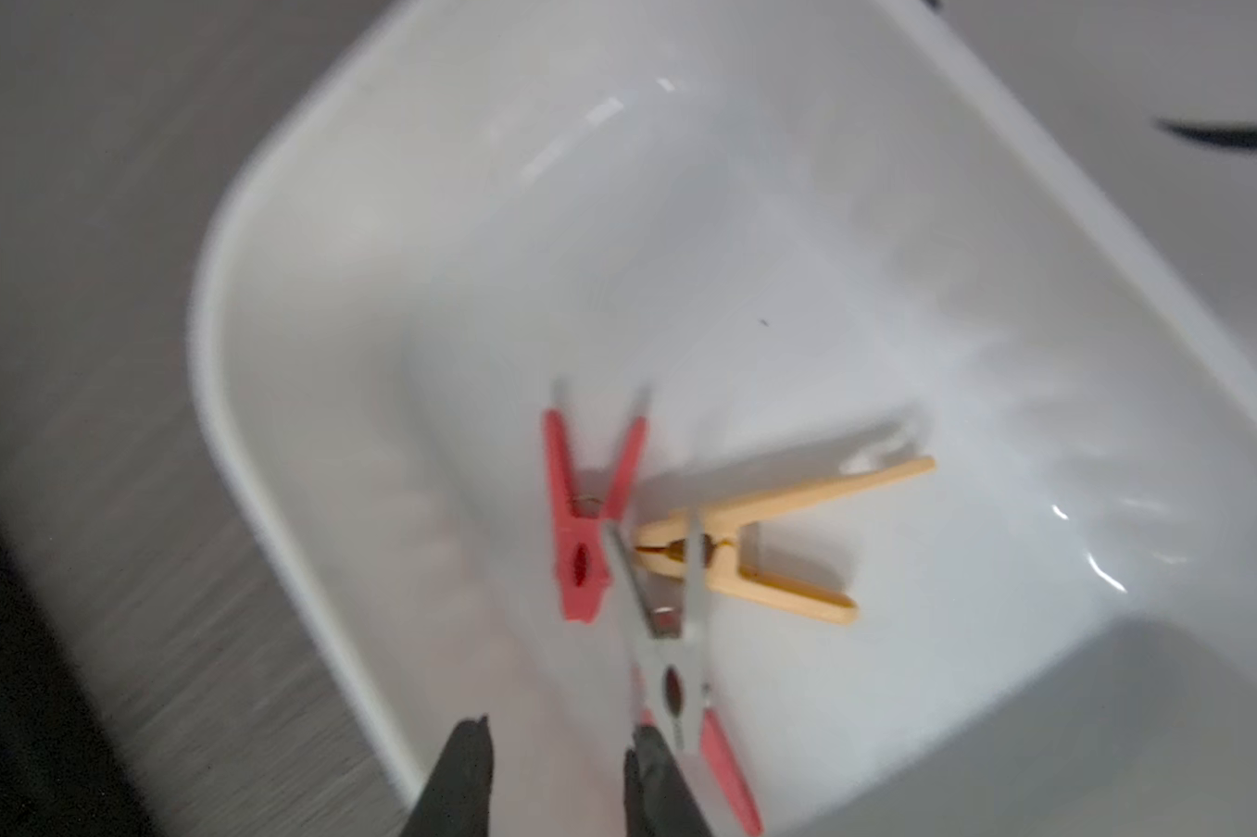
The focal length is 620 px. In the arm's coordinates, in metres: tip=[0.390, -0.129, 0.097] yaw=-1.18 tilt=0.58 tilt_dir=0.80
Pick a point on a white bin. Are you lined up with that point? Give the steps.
White bin: at (205, 339)
Spot straight below the gripper: (647, 625)
Gap right in the image ≈ -0.095 m
Gap up in the image ≈ 0.065 m
Image right, in the arm's axes = (cos(yaw), sin(yaw)) = (cos(-1.18), sin(-1.18)) = (0.381, -0.925)
Image up, in the arm's axes = (-sin(yaw), cos(yaw)) = (0.925, 0.381)
Move = gap right × image right + gap up × image up = -0.095 × (0.381, -0.925) + 0.065 × (0.925, 0.381) = (0.024, 0.113) m
Target = tip + move = (0.390, -0.129) + (0.024, 0.113) = (0.414, -0.016) m
Length of the move = √(0.024² + 0.113²) = 0.116 m
Lined up (within 0.02 m)? 0.116 ≥ 0.02, so no
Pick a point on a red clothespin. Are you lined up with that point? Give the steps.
Red clothespin: at (581, 530)
Spot straight below the gripper: (647, 625)
Gap right in the image ≈ -0.019 m
Gap up in the image ≈ 0.021 m
Image right, in the arm's axes = (cos(yaw), sin(yaw)) = (cos(-1.18), sin(-1.18)) = (0.381, -0.925)
Image up, in the arm's axes = (-sin(yaw), cos(yaw)) = (0.925, 0.381)
Move = gap right × image right + gap up × image up = -0.019 × (0.381, -0.925) + 0.021 × (0.925, 0.381) = (0.012, 0.026) m
Target = tip + move = (0.390, -0.129) + (0.012, 0.026) = (0.402, -0.103) m
Length of the move = √(0.012² + 0.026²) = 0.029 m
Lined up (within 0.02 m)? 0.029 ≥ 0.02, so no
